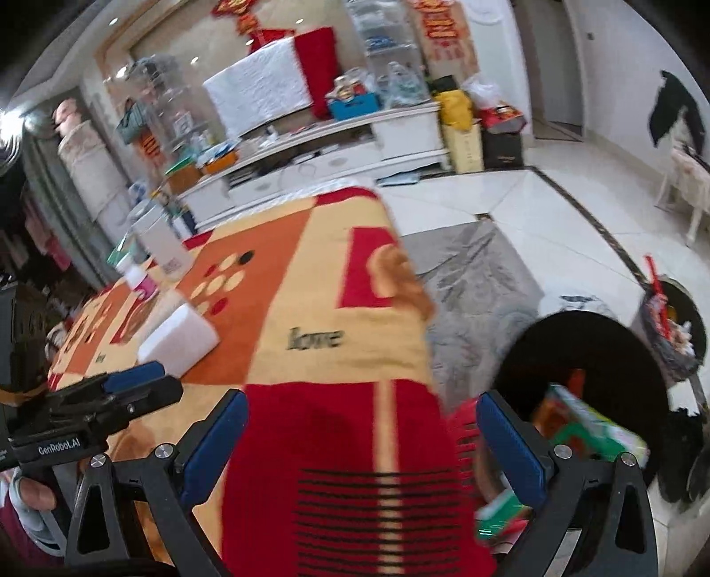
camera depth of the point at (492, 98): 114.9 cm.
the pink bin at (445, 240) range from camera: Not visible.
